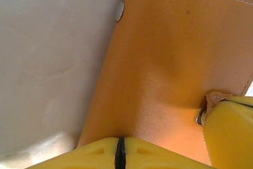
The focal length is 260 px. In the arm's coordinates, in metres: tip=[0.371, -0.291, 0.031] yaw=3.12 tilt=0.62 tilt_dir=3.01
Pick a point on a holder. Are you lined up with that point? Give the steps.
Holder: at (175, 46)
Going straight down, the gripper lands at: (99, 124)
Gap right in the image ≈ 0.020 m
Gap up in the image ≈ 0.037 m
Image right, in the arm's axes = (cos(yaw), sin(yaw)) = (cos(3.12), sin(3.12)) = (-1.000, 0.022)
Image up, in the arm's axes = (-sin(yaw), cos(yaw)) = (-0.022, -1.000)
Move = gap right × image right + gap up × image up = 0.020 × (-1.000, 0.022) + 0.037 × (-0.022, -1.000) = (-0.021, -0.037) m
New position = tip + move = (0.371, -0.291) + (-0.021, -0.037) = (0.350, -0.328) m
Length of the move = √((-0.021)² + (-0.037)²) = 0.043 m
Lined up (within 0.02 m)? 0.043 ≥ 0.02, so no
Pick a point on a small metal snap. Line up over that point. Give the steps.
Small metal snap: at (200, 119)
Going straight down, the gripper lands at: (99, 124)
Gap right in the image ≈ 0.034 m
Gap up in the image ≈ 0.002 m
Image right, in the arm's axes = (cos(yaw), sin(yaw)) = (cos(3.12), sin(3.12)) = (-1.000, 0.022)
Image up, in the arm's axes = (-sin(yaw), cos(yaw)) = (-0.022, -1.000)
Move = gap right × image right + gap up × image up = 0.034 × (-1.000, 0.022) + 0.002 × (-0.022, -1.000) = (-0.034, -0.001) m
New position = tip + move = (0.371, -0.291) + (-0.034, -0.001) = (0.337, -0.292) m
Length of the move = √((-0.034)² + (-0.001)²) = 0.034 m
Already lined up (within 0.02 m)? 0.034 ≥ 0.02, so no
